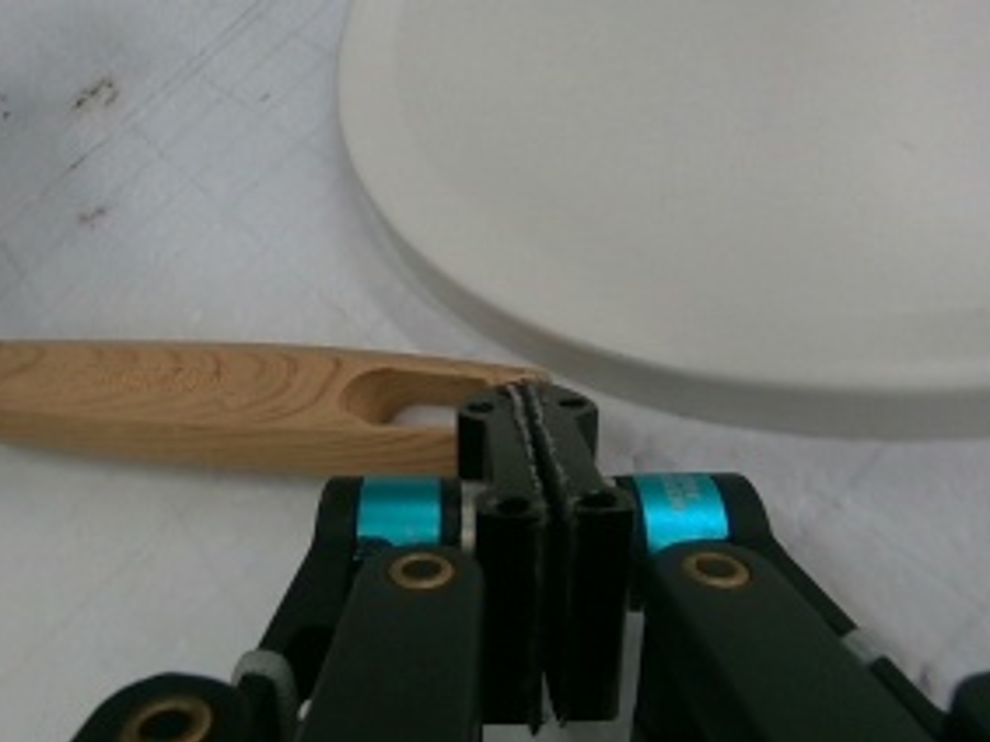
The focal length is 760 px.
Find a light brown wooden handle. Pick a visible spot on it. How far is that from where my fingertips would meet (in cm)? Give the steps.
Where the fingertips would meet: at (499, 463), depth ≈ 11.2 cm
Light brown wooden handle: at (243, 407), depth ≈ 12.3 cm
Forward = object depth − fingertip depth = 12.3 − 11.2 = 1.1 cm
Right of the fingertips ≈ -4.1 cm
Down from the fingertips ≈ -0.8 cm
Total distance = √(forward² + right² + down²) = √(1.1² + (-4.1)² + (-0.8)²) = 4.3 cm
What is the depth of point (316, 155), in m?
0.174
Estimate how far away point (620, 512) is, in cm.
6.7
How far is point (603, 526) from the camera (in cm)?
6.7
